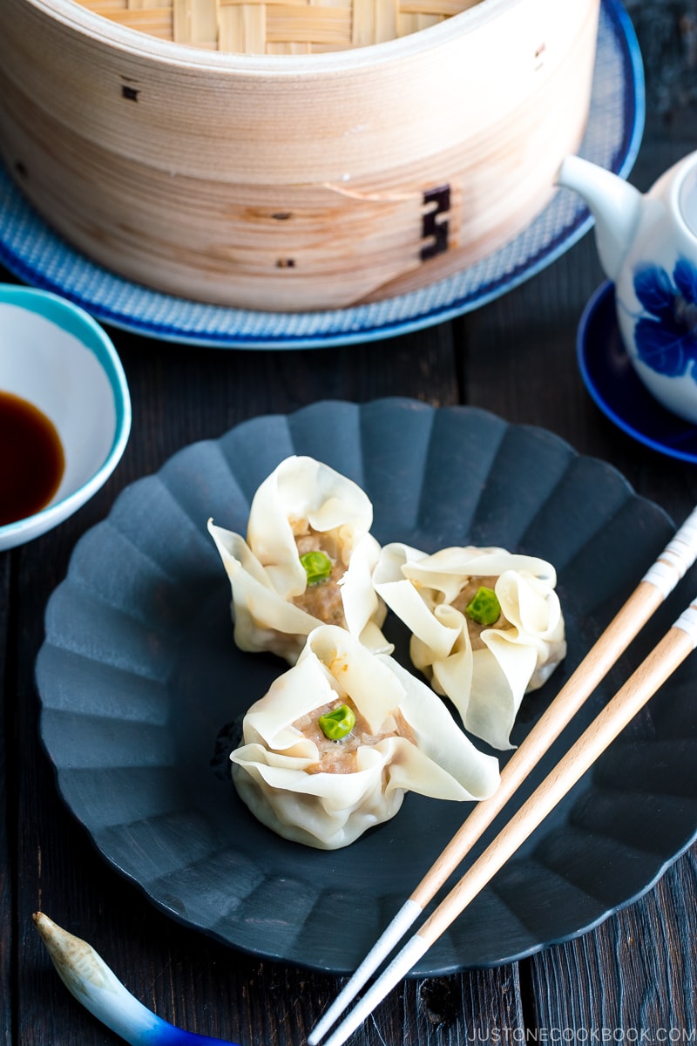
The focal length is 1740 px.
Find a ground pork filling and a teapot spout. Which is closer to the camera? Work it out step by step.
Ground pork filling: at (350, 742), depth: about 48.2 cm
Teapot spout: at (605, 208), depth: about 53.5 cm
Compare the depths: 48.2 < 53.5
Closer to the camera: ground pork filling
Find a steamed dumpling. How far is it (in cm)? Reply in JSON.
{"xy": [355, 762], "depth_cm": 47.4}
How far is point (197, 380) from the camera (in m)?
0.597
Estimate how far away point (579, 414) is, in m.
0.589
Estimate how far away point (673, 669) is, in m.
0.483
